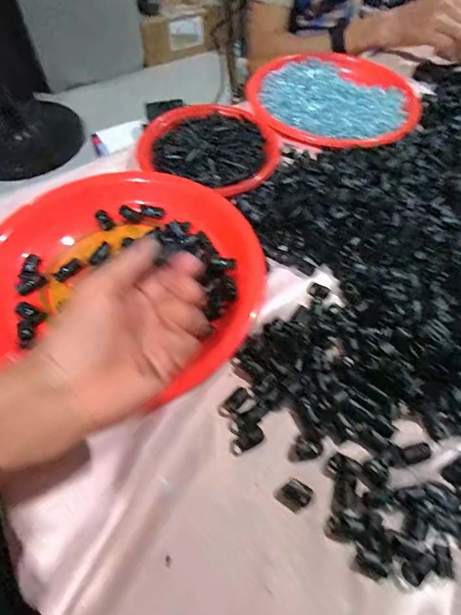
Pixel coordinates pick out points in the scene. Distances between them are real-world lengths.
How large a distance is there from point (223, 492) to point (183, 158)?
0.347 metres

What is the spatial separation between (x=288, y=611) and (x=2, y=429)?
0.204 m

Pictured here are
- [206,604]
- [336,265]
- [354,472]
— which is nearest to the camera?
[206,604]

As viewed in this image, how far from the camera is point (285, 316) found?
13.20 inches

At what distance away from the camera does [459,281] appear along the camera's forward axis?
0.331 metres

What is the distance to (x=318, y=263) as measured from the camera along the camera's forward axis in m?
0.367

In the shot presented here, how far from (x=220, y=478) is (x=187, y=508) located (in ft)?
0.099

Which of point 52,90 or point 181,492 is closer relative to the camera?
point 181,492

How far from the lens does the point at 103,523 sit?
0.809 feet

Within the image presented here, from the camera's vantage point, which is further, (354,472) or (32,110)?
(32,110)

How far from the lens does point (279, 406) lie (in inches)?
11.73

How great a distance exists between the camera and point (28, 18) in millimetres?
1123

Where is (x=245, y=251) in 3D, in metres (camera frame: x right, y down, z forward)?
(0.014, -0.054, 0.352)

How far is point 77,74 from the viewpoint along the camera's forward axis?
4.533 ft

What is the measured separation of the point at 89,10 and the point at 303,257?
1.394 metres

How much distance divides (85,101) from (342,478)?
5.517 ft

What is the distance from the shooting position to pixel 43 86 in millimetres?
1384

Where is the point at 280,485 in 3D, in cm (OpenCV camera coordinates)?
(3.7, 13.0, 26.9)

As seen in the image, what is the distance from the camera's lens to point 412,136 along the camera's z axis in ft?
1.500

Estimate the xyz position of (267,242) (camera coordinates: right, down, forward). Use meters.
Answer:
(0.038, -0.066, 0.378)

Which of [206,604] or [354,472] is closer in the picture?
[206,604]

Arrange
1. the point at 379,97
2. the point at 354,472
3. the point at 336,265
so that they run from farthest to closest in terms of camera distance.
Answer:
the point at 379,97 → the point at 336,265 → the point at 354,472

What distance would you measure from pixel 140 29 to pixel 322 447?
1.624 metres
